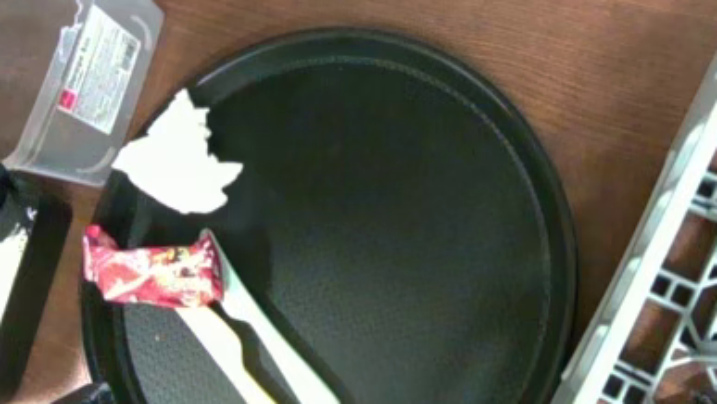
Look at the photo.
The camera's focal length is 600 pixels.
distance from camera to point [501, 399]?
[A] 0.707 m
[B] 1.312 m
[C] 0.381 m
[C]
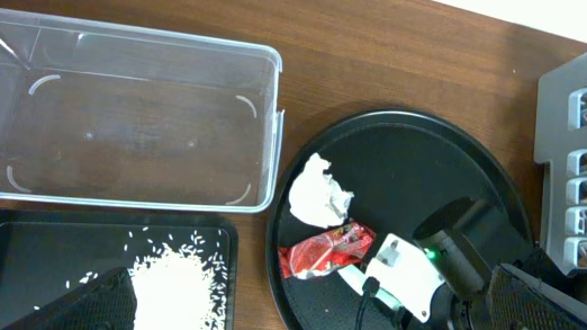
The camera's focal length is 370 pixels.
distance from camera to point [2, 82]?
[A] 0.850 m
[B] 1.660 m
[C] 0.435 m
[C]
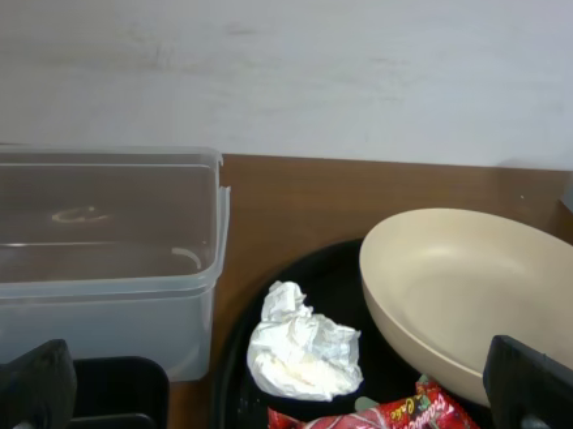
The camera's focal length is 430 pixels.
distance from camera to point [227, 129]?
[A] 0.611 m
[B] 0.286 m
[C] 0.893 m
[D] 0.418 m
[A]
